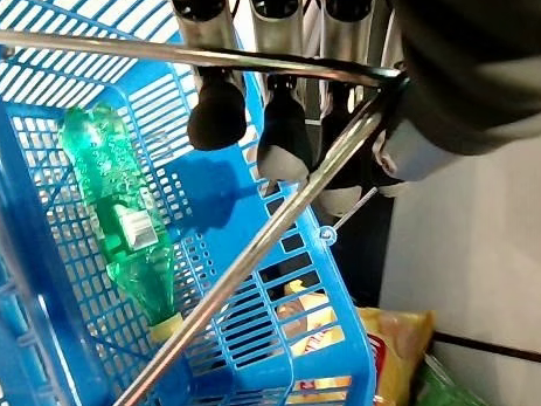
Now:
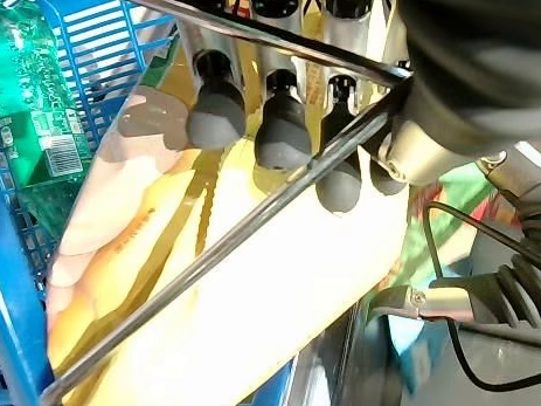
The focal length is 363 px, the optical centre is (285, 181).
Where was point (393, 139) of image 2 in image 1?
on the gripper
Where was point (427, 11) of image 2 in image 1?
on the gripper
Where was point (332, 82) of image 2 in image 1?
moved
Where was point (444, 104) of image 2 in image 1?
on the gripper
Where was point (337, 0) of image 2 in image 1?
on the gripper
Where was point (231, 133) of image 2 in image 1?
moved
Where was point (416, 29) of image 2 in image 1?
on the gripper
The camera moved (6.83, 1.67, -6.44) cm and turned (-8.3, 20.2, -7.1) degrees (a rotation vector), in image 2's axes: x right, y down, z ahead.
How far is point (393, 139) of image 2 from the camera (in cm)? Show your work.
Match in image 1: it moves with the camera, so can't triangulate
Depth by eye ≈ 9.5 cm
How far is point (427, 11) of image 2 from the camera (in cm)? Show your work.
Match in image 1: it moves with the camera, so can't triangulate
Depth by eye ≈ 5.7 cm
